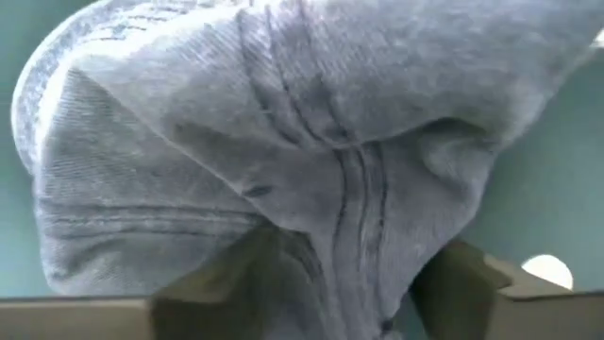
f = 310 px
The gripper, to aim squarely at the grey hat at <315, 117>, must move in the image up.
